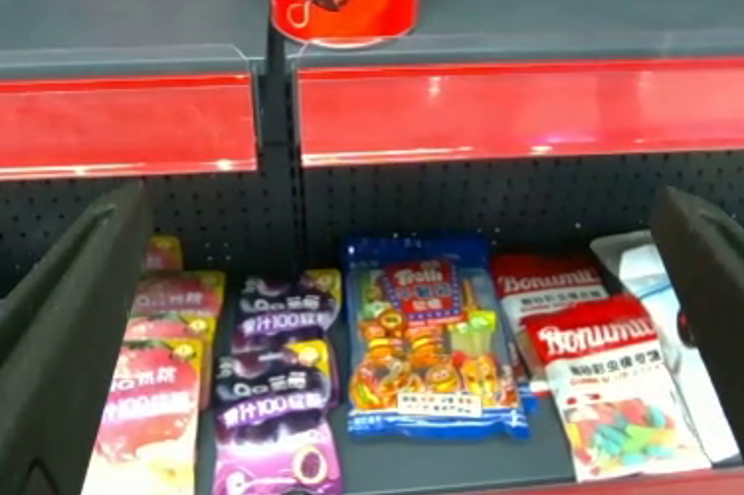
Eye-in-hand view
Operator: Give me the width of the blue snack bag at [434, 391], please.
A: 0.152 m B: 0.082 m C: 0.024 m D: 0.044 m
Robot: A
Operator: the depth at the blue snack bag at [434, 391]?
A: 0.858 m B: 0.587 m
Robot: B
